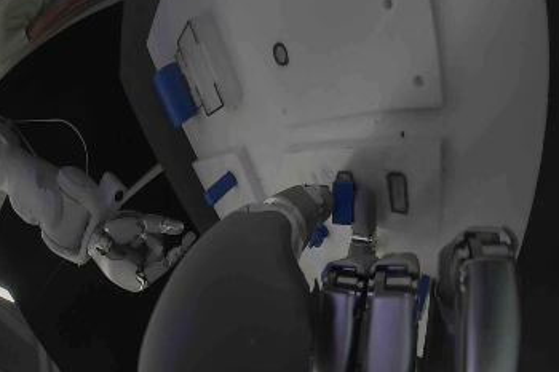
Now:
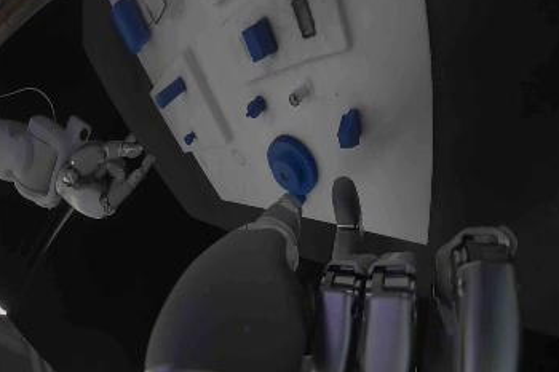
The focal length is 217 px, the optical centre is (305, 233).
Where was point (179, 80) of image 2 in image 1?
[230, 175]
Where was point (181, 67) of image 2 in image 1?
[233, 164]
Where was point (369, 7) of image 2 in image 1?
[468, 205]
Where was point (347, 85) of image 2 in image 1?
[423, 257]
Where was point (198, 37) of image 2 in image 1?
[257, 143]
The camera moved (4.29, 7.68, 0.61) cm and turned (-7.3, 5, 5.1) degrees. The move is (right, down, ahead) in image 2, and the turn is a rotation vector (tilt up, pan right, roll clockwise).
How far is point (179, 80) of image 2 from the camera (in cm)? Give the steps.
In image 1: (230, 175)
Lens distortion: too large to triangulate
Estimated depth ≈ 20.9 cm
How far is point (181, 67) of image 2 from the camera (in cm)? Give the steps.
In image 1: (233, 164)
Lens distortion: too large to triangulate
Estimated depth ≈ 20.0 cm
